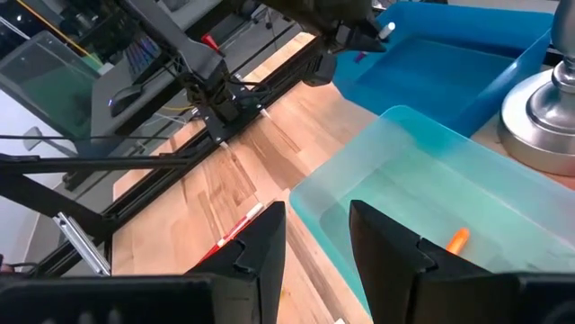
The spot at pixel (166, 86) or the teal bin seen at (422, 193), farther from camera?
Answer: spot at pixel (166, 86)
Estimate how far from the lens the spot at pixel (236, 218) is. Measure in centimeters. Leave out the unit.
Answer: 46.7
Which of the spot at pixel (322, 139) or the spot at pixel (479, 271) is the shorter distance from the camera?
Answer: spot at pixel (479, 271)
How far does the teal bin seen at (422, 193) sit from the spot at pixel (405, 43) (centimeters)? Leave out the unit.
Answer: 31.5
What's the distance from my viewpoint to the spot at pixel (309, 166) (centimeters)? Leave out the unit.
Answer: 46.0
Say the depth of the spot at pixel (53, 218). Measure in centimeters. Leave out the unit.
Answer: 52.7
